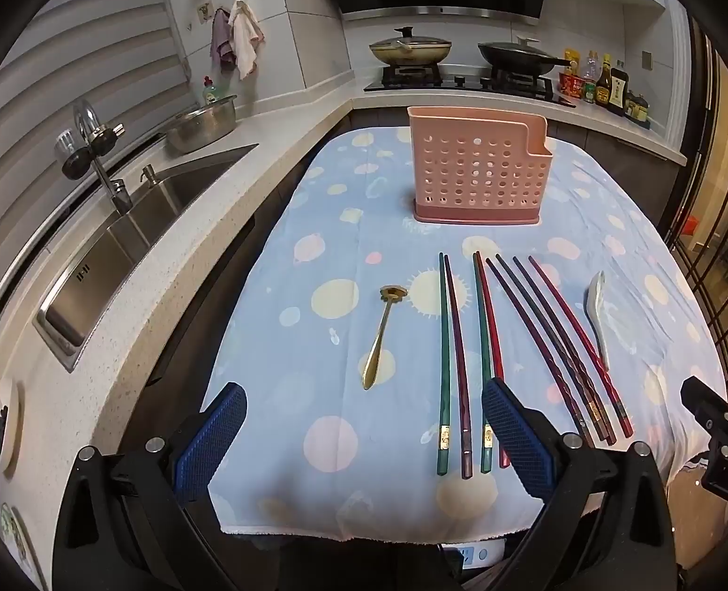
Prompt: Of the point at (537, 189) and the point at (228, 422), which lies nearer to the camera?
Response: The point at (228, 422).

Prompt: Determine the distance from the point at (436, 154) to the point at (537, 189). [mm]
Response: 147 mm.

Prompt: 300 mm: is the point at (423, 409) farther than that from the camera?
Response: No.

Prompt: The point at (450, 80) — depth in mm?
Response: 844 mm.

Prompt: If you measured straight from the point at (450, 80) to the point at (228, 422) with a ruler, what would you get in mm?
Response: 1215 mm.

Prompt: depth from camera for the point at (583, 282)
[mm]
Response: 272 mm.

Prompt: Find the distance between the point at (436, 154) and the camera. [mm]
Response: 298 mm.

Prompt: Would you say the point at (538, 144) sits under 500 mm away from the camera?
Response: Yes.

